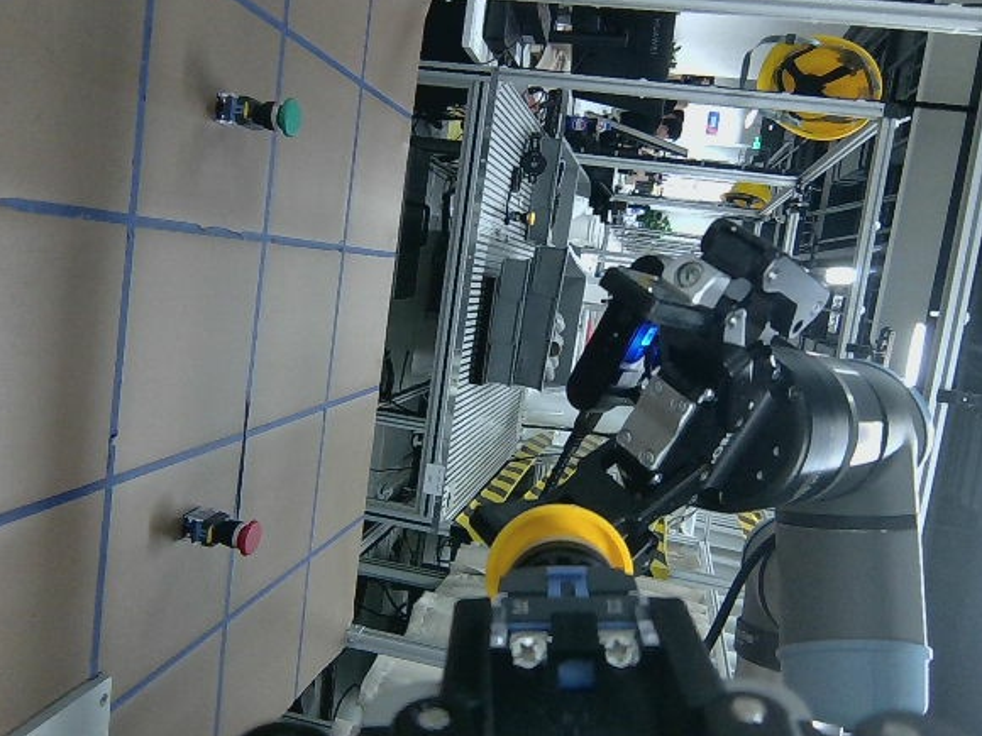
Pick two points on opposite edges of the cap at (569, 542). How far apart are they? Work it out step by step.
Physical size ≈ 3.4 cm
Endpoints: (487, 557), (619, 534)
Size in the image = sqrt((619 - 487)^2 + (557 - 534)^2) = 134 px
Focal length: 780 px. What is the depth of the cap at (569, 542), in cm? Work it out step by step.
Depth = focal length * physical size / size in the image = 780 * 3.4 / 134 = 19.8 cm
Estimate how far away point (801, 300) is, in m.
0.272
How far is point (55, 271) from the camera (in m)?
0.614
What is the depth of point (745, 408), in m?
0.283
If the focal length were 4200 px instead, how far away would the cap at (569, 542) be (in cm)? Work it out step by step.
Depth = focal length * physical size / size in the image = 4200 * 3.4 / 134 = 106.6 cm
